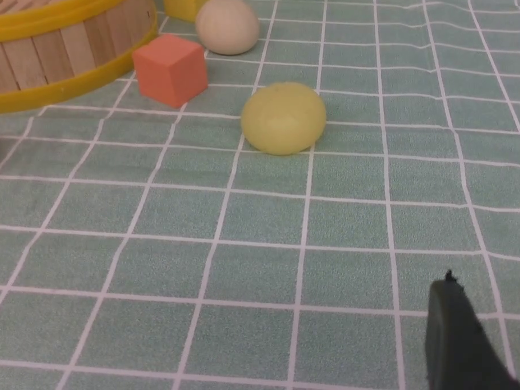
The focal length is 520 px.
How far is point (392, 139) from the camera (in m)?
0.34
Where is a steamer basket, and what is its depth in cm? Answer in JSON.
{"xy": [31, 39], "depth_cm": 33.2}
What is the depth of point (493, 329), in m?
0.23
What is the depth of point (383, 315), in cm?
23.1
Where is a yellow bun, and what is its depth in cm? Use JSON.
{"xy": [283, 113], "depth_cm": 29.8}
